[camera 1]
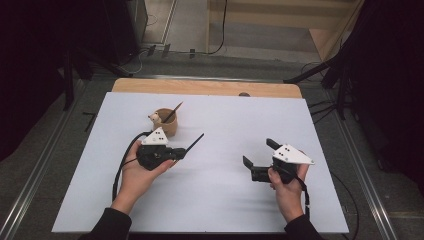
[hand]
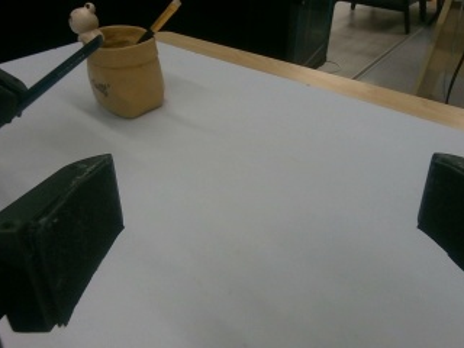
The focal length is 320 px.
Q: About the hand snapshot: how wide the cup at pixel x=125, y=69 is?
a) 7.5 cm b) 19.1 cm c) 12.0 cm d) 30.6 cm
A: a)
